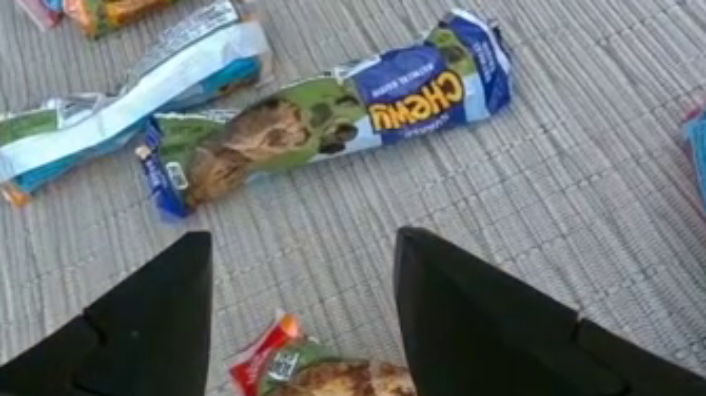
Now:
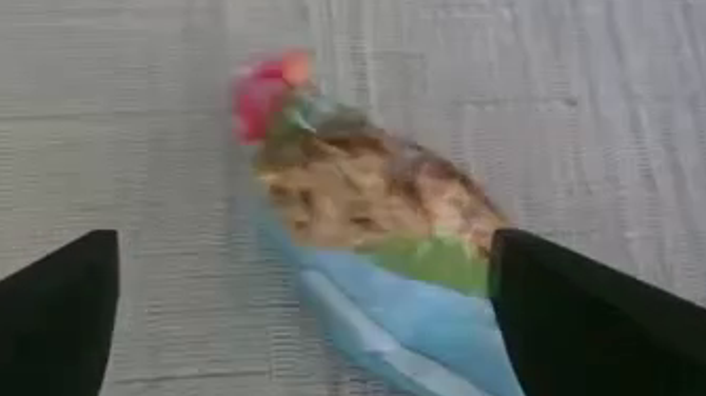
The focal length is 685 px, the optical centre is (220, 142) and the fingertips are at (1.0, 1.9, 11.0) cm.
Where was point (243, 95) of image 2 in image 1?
[239, 371]
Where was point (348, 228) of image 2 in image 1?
out of view
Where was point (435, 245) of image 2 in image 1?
out of view
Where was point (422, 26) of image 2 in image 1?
[373, 256]
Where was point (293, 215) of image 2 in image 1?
out of view
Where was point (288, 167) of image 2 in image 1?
out of view
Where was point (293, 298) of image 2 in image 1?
out of view
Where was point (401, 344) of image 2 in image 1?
out of view
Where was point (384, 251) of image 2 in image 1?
out of view
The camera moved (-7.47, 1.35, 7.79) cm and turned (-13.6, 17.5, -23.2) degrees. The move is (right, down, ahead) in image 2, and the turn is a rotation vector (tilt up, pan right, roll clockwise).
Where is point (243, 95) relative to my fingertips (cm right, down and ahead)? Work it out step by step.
In image 1: (239, 371)
Lens distortion: small
Without the rotation = (239, 371) rotated by (13.6, -17.5, 23.2) degrees = (-28, 158)
Shift in x = -28 − 243 = -271 px
Pixels from centre = -28 − 220 = -248 px
Depth = (focal length × move right − pixels from centre × move ahead) ÷ shift = (685 × (-7.47) − (-248) × 7.79) ÷ (-271) = (-5116.95 − (-1931.92)) ÷ (-271) = -3185.03 ÷ (-271) = 11.8 cm
Right of the camera = (x − centre x) × depth ÷ focal length = (243 − 220) × 11.8 ÷ 685 = 0.4 cm
Down from the camera = (y − centre y) × depth ÷ focal length = (95 − 142) × 11.8 ÷ 685 = -0.8 cm
From the fingertips = (right, down, depth) − fingertips = (0.4, -0.8, 11.8) − (1.0, 1.9, 11.0) = (-0.6, -2.7, 0.8) cm
Would closing now pinch that exact spot? no
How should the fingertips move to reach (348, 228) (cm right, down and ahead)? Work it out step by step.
In image 1: out of view, so can't triangulate
Depth by eye ≈ 12.2 cm
Right of the camera = (x − centre x) × depth ÷ focal length = (348 − 220) × 12.2 ÷ 685 = 2.3 cm
Down from the camera = (y − centre y) × depth ÷ focal length = (228 − 142) × 12.2 ÷ 685 = 1.5 cm
From the fingertips = (right, down, depth) − fingertips = (2.3, 1.5, 12.2) − (1.0, 1.9, 11.0) = (1.3, -0.4, 1.2) cm
Would closing now pinch that exact spot? maybe
